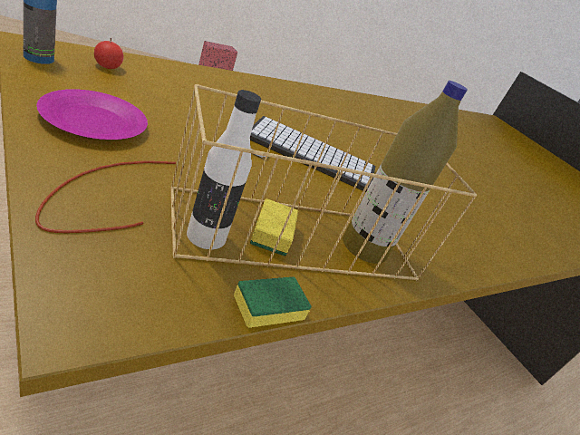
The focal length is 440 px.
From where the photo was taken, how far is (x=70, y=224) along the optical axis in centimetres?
59.4

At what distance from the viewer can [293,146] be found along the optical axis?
0.990m

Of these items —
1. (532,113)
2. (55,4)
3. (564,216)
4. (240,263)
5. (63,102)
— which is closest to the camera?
(240,263)

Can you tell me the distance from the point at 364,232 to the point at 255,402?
88.3 centimetres

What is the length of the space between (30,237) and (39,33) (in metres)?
0.554

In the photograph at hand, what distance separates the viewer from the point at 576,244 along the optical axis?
1147mm

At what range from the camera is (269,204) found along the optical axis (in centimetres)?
73.8

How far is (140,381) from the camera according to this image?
1.310 meters

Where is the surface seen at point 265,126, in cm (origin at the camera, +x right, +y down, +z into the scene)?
(-5.6, -21.3, 103.3)

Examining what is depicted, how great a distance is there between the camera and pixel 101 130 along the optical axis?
795mm

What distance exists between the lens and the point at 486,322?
83.39 inches

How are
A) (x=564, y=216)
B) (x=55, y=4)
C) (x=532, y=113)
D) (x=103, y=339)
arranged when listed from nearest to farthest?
(x=103, y=339), (x=55, y=4), (x=564, y=216), (x=532, y=113)

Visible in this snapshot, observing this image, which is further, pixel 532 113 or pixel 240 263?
pixel 532 113

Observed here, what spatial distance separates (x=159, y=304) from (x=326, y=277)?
264 millimetres

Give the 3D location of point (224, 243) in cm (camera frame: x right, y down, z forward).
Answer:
(-9.9, 3.9, 66.5)

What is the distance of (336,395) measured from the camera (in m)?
1.509

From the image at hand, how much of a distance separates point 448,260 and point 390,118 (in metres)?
0.732

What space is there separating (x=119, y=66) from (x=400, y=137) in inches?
27.74

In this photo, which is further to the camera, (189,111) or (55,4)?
(55,4)

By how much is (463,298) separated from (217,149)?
531mm

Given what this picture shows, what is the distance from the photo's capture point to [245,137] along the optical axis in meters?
0.564

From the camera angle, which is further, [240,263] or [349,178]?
[349,178]

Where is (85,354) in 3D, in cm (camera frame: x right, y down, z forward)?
(-21.1, 14.2, 45.6)
